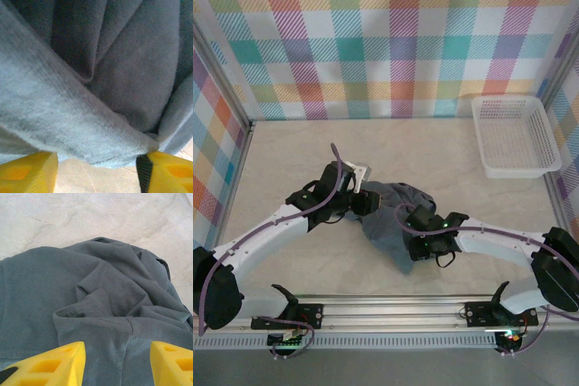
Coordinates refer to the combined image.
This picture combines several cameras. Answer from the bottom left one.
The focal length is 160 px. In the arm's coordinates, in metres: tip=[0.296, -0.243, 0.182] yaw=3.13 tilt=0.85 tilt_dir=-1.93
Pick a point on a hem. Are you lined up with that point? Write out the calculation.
Hem: pixel (22, 352)
Where the gripper would land if lowered straight down: (89, 347)
Gap right in the image ~ -0.068 m
Gap up in the image ~ -0.005 m
Image right, in the arm's axes = (cos(yaw), sin(yaw)) = (cos(3.13), sin(3.13)) = (-1.000, 0.012)
Image up, in the arm's axes = (-sin(yaw), cos(yaw)) = (-0.012, -1.000)
Move = gap right * image right + gap up * image up = -0.068 * (-1.000, 0.012) + (-0.005) * (-0.012, -1.000) = (0.068, 0.004) m
New position = tip + move = (0.296, -0.243) + (0.068, 0.004) = (0.364, -0.239) m
Length of the move = sqrt(0.068**2 + 0.004**2) = 0.068 m
Lined up (within 0.02 m)? 0.068 >= 0.02, so no
